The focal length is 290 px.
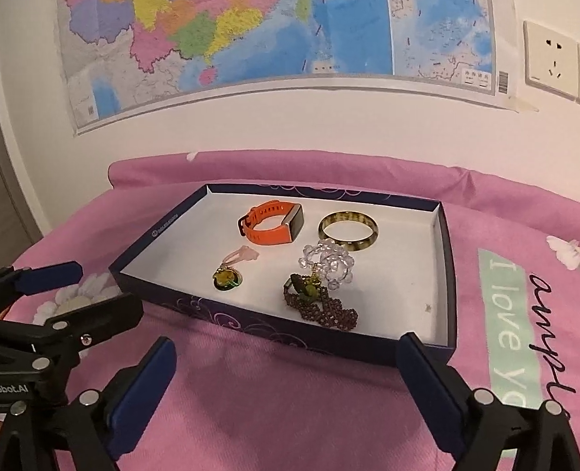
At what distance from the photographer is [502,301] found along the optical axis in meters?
0.192

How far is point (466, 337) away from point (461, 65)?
0.308 m

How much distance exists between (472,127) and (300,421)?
1.219ft

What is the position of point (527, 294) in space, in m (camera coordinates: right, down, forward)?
(0.213, 0.046, 0.186)

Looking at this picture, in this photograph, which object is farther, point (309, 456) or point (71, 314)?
point (309, 456)

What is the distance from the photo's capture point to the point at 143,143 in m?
0.525

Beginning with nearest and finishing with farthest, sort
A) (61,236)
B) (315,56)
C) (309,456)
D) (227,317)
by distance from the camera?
(309,456) < (227,317) < (315,56) < (61,236)

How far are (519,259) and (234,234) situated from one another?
0.310 m

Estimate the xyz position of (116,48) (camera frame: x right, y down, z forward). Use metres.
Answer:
(-0.348, -0.396, 0.410)

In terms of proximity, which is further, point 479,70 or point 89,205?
point 89,205

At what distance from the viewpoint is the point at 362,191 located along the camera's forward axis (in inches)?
12.04

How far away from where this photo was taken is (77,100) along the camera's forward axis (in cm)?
52.8

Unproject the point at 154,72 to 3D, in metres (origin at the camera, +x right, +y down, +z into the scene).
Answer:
(-0.244, -0.307, 0.420)

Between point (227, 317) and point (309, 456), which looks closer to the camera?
point (309, 456)

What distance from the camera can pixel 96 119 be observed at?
54.1 cm

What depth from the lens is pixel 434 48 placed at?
260mm

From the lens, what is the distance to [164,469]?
0.376 ft

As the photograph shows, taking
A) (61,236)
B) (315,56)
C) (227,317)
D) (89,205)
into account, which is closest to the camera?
(227,317)

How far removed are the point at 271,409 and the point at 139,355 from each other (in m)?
0.116

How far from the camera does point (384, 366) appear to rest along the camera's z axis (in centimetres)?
16.6

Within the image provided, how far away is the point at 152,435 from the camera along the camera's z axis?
13.4 centimetres

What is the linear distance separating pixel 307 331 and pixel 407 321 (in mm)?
82

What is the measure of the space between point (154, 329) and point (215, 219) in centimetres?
16.5
